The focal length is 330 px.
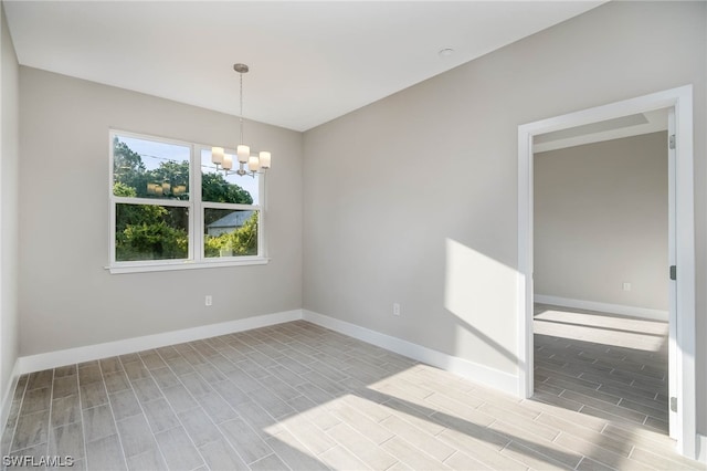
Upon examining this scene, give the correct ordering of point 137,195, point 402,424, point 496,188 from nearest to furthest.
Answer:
point 402,424 < point 496,188 < point 137,195

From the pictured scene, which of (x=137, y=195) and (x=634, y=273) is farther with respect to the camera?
(x=634, y=273)

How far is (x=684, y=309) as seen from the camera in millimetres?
2055

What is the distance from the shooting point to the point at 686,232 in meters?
2.06

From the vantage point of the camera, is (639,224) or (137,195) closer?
(137,195)

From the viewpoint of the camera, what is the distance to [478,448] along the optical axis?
7.02 feet

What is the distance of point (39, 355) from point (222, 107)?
11.0 ft

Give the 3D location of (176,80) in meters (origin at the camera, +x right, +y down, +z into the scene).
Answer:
(-1.89, -1.65, 3.54)

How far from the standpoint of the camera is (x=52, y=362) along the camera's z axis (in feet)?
11.0

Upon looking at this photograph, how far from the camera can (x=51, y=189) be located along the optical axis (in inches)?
133

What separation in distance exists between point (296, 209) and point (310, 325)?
1.82 meters

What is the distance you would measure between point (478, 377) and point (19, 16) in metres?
4.78

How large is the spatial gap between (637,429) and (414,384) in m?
1.61

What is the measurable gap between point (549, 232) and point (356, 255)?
4458 mm

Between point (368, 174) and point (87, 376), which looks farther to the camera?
point (368, 174)

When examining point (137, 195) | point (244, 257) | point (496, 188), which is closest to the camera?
point (496, 188)

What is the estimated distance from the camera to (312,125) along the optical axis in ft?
16.6

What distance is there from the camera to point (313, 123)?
4.95 metres

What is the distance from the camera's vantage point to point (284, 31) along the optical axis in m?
2.70

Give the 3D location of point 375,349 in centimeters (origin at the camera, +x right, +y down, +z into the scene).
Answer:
(26, 136, 396)

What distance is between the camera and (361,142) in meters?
4.36

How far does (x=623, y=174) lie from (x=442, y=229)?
4432 millimetres

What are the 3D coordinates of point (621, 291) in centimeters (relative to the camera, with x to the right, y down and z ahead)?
(460, 96, 571)
